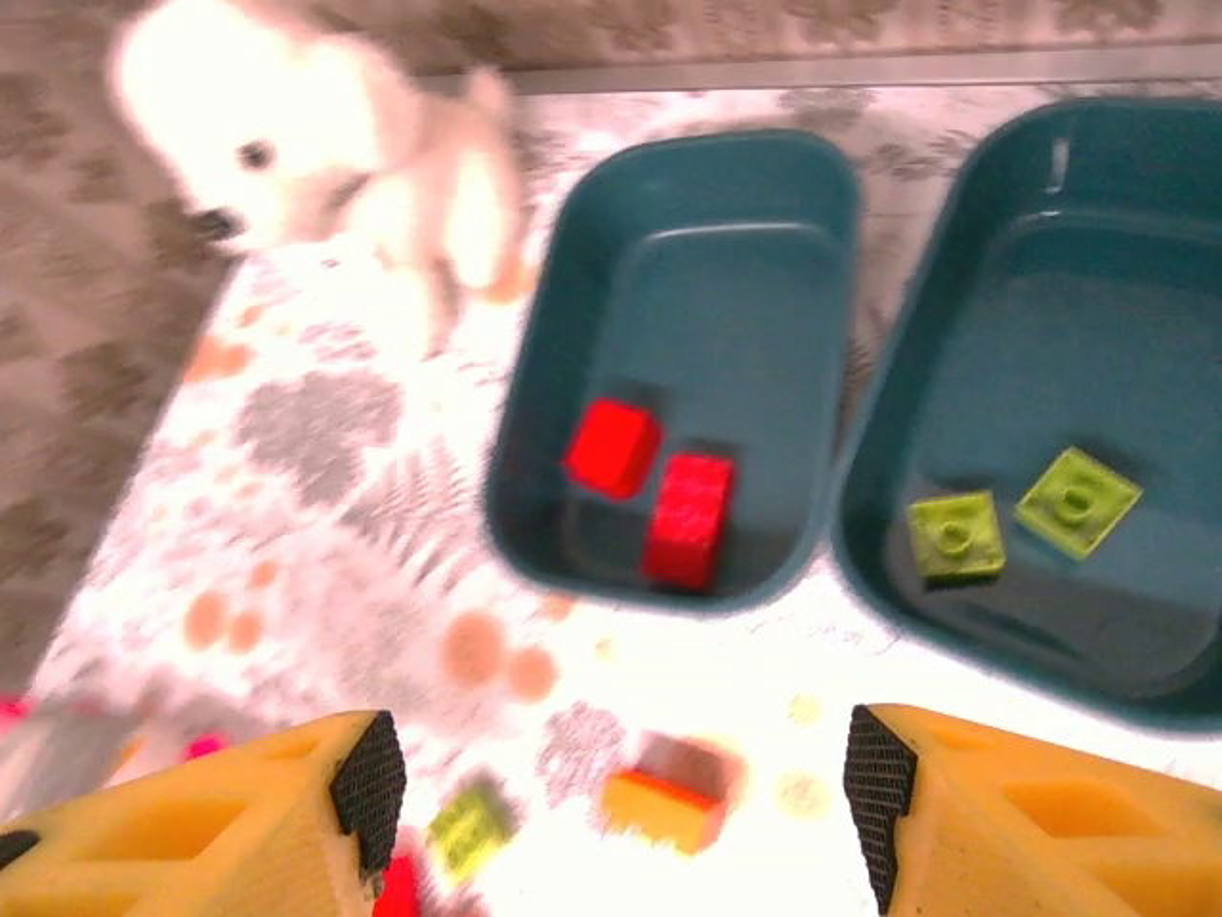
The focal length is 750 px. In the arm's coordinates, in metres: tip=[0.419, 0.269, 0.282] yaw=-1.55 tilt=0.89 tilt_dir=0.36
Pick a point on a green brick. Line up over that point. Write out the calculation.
Green brick: at (1075, 505)
Spot straight below the gripper: (855, 753)
Offset right in the image ≈ 0.102 m
Offset up in the image ≈ 0.092 m
Image right, in the arm's axes = (cos(yaw), sin(yaw)) = (cos(-1.55), sin(-1.55)) = (0.021, -1.000)
Image up, in the arm's axes = (-sin(yaw), cos(yaw)) = (1.000, 0.021)
Move = offset right × image right + offset up × image up = 0.102 × (0.021, -1.000) + 0.092 × (1.000, 0.021) = (0.094, -0.100) m
New position = tip + move = (0.419, 0.269) + (0.094, -0.100) = (0.513, 0.169) m
Distance to move = √(0.094² + (-0.100)²) = 0.137 m
Lined up already (within 0.02 m)? 0.137 ≥ 0.02, so no
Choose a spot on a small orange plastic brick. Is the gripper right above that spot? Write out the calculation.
Small orange plastic brick: at (642, 803)
Spot straight below the gripper: (855, 753)
Offset right in the image ≈ -0.088 m
Offset up in the image ≈ -0.018 m
Image right, in the arm's axes = (cos(yaw), sin(yaw)) = (cos(-1.55), sin(-1.55)) = (0.021, -1.000)
Image up, in the arm's axes = (-sin(yaw), cos(yaw)) = (1.000, 0.021)
Move = offset right × image right + offset up × image up = -0.088 × (0.021, -1.000) + (-0.018) × (1.000, 0.021) = (-0.020, 0.088) m
New position = tip + move = (0.419, 0.269) + (-0.020, 0.088) = (0.399, 0.357) m
Distance to move = √((-0.020)² + 0.088²) = 0.090 m
Lined up (within 0.02 m)? 0.090 ≥ 0.02, so no
